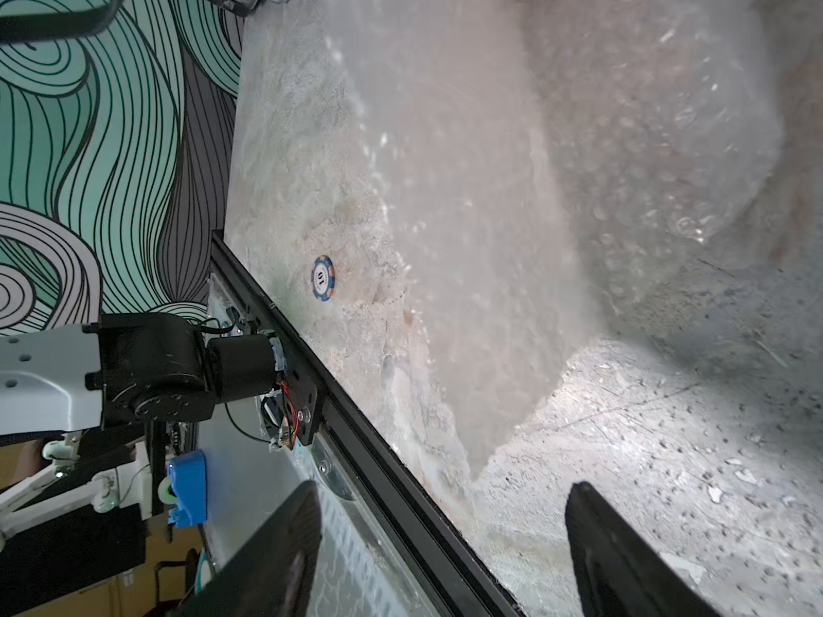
The black rail at (364, 421): how far in front of the fingers, along the direction the hand points? [meters]
Answer: 0.15 m
How much do the fingers need to go left or right to get in line with the black rail at (364, 421)? [meters]
Answer: 0.06 m to the left
